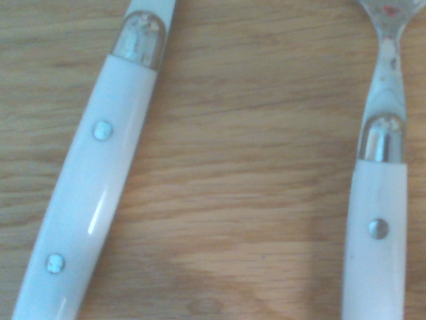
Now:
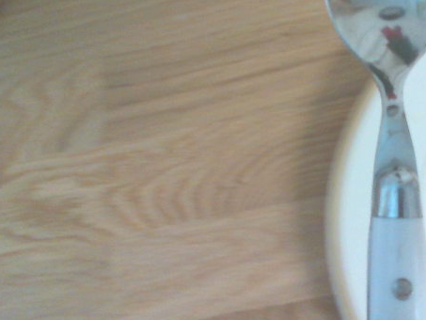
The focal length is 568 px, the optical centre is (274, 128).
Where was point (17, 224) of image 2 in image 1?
out of view
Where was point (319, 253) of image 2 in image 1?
out of view
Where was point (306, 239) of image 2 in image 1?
out of view
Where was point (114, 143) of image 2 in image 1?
out of view
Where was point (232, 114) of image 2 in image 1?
out of view
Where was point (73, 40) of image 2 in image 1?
out of view
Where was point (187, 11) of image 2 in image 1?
out of view
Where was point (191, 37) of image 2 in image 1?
out of view
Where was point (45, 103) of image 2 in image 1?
out of view
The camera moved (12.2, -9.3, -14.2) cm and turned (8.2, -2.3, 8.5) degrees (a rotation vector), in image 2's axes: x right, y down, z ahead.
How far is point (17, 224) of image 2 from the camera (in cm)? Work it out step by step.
Same point in image 1: out of view, so can't triangulate
Estimated depth: about 30.9 cm
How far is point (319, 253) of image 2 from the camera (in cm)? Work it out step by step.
Same point in image 1: out of view, so can't triangulate
Estimated depth: about 29.6 cm
